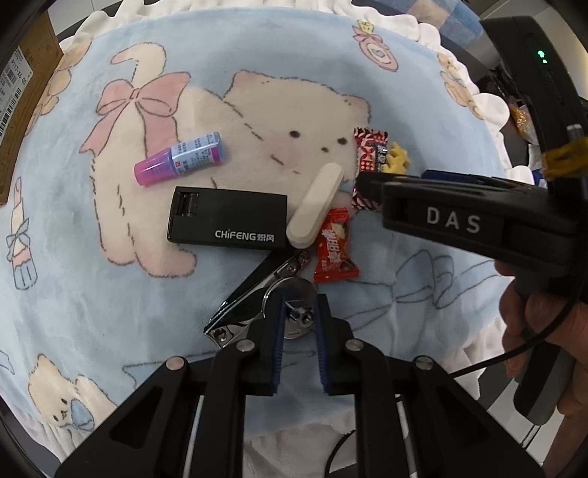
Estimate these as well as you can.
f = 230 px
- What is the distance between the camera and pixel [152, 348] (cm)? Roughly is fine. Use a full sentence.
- The z-distance from the camera to pixel [152, 348] is 11 centimetres.
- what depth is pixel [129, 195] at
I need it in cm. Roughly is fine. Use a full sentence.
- Pixel [129, 195] appears at a camera distance of 12 centimetres.
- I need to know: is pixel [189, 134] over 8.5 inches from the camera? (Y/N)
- N.
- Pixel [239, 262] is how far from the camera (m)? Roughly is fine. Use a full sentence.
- The camera is separated from pixel [239, 262] by 0.13 metres.
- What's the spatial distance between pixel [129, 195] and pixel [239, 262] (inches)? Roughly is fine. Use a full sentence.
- From pixel [129, 195] to pixel [239, 262] it is 3 inches.
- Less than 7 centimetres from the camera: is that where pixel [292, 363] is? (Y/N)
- N.
